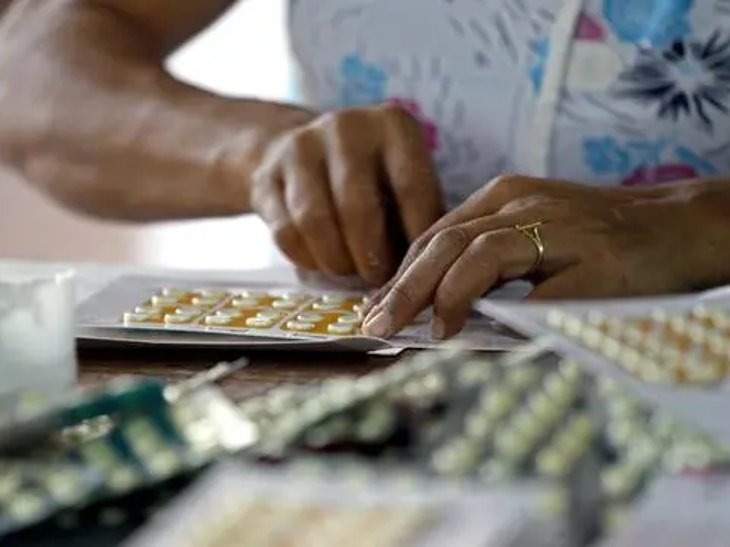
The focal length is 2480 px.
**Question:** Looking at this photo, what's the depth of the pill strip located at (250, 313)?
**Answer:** 111.2 cm

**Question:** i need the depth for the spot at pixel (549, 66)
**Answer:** 148.4 cm

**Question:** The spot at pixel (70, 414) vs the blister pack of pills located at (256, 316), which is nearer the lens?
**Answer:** the spot at pixel (70, 414)

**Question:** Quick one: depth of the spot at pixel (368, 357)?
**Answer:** 105.6 cm

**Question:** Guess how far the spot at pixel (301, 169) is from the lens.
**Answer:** 124.8 cm

